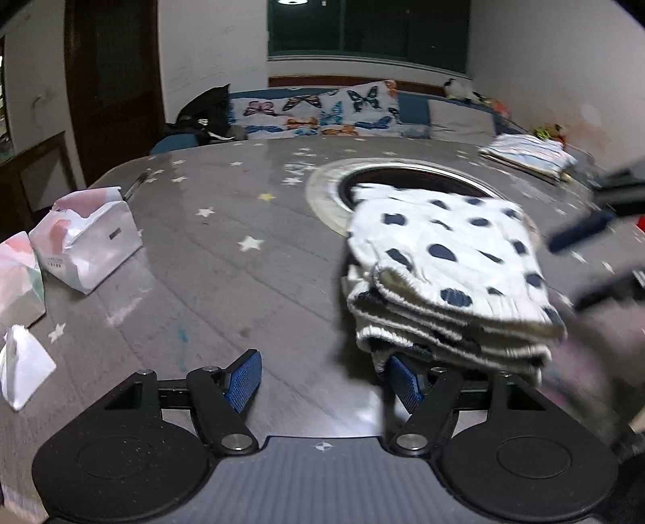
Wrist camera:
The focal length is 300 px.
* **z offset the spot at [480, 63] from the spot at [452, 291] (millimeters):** 2149
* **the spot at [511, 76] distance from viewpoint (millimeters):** 1946
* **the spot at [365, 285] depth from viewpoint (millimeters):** 166
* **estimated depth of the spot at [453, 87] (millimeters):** 2030
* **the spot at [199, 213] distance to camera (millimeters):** 339
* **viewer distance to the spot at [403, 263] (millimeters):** 169
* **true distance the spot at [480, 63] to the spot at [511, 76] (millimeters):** 561
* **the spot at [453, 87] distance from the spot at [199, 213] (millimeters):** 2653
